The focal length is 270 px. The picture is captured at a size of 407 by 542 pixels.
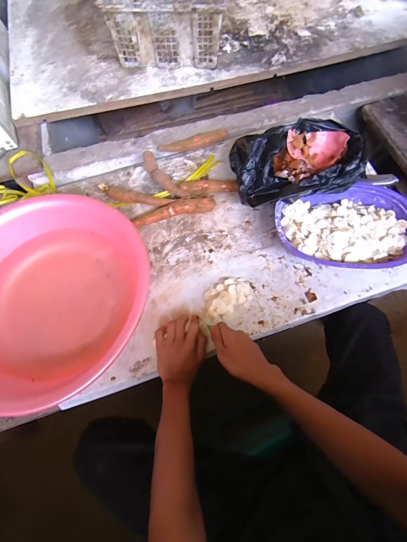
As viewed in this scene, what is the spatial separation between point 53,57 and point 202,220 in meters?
0.779

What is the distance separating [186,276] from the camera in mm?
618

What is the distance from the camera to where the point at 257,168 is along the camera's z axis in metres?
0.608

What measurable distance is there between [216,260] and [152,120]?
126.7 centimetres

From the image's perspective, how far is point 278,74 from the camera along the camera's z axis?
861 mm

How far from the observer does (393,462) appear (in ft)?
1.070

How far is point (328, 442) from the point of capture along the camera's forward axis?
0.368m

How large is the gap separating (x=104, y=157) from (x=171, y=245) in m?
0.352

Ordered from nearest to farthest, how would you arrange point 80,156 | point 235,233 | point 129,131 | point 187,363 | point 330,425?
1. point 330,425
2. point 187,363
3. point 235,233
4. point 80,156
5. point 129,131

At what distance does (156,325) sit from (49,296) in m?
0.264

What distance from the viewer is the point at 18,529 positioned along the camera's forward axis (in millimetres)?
1035

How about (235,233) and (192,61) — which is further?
(192,61)

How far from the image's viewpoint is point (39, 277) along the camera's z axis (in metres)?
0.620

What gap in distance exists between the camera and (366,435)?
1.174 feet

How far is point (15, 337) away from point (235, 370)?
466 mm

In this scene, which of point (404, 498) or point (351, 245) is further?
point (351, 245)

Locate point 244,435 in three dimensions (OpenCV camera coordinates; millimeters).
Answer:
(97, 389, 630)

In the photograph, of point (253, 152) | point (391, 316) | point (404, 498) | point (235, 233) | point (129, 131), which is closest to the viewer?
point (404, 498)

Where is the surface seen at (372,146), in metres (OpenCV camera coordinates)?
(0.557, -0.412, 0.882)

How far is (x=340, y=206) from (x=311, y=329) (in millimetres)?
619

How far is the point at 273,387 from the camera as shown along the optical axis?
1.367 ft

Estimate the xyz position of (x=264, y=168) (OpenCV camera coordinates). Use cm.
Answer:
(13.7, -22.9, 59.7)

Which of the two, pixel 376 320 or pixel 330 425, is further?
pixel 376 320
